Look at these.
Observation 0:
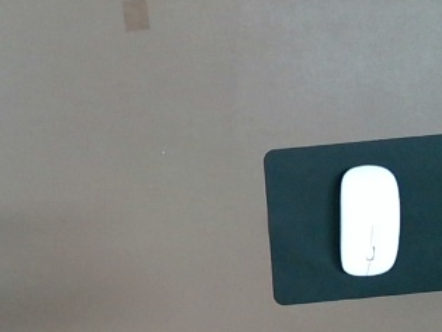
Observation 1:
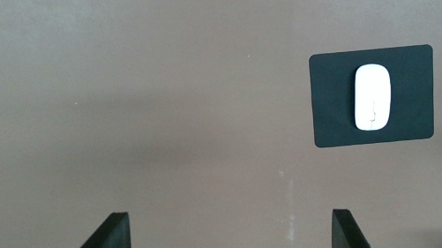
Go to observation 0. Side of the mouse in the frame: right.
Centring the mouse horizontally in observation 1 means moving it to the left.
